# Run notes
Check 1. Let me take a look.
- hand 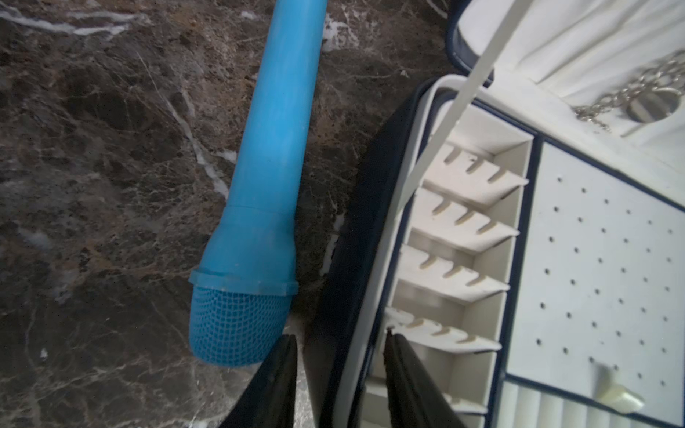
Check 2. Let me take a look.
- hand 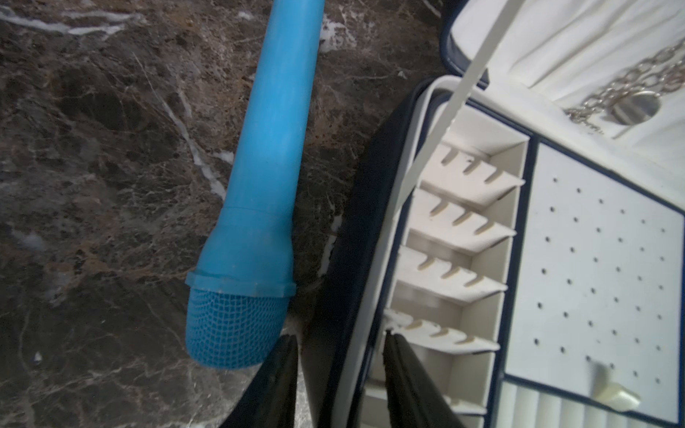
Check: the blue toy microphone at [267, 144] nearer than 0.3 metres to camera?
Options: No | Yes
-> Yes
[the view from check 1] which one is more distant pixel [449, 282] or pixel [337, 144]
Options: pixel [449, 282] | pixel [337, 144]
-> pixel [337, 144]
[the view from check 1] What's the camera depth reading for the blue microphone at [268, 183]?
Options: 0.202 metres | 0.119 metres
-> 0.119 metres
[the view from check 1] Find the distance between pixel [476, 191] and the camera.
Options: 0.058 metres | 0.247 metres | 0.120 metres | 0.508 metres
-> 0.120 metres
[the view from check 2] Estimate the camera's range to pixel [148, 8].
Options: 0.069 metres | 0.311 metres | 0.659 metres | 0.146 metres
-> 0.146 metres
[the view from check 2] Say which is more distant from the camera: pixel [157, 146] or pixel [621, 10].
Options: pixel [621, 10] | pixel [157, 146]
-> pixel [157, 146]
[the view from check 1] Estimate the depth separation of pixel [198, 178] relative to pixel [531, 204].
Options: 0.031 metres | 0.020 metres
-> 0.031 metres
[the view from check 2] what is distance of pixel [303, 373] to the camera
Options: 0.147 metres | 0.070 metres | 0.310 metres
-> 0.147 metres
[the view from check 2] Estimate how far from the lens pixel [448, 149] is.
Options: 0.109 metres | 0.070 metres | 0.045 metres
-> 0.109 metres
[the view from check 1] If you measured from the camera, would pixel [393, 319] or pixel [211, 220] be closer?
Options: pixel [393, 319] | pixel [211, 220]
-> pixel [393, 319]
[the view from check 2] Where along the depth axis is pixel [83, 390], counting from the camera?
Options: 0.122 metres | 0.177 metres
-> 0.122 metres
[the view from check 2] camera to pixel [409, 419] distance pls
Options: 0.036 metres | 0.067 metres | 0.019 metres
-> 0.067 metres
